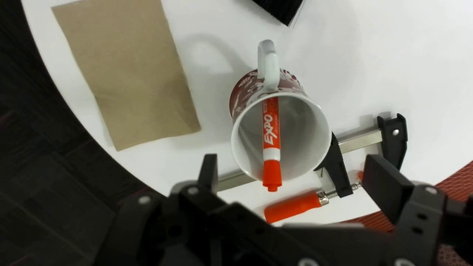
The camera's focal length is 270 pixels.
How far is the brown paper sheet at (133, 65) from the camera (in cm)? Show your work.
Physical size: about 10.6 cm
Opposite edges: (87, 81), (176, 52)
Size in pixels = sqrt((176 - 87)^2 + (81 - 52)^2) = 94 px
Depth = focal length * physical size / size in pixels = 270 * 10.6 / 94 = 30.4 cm
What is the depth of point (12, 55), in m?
0.985
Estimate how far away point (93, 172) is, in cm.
125.8
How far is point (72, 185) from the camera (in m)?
1.286
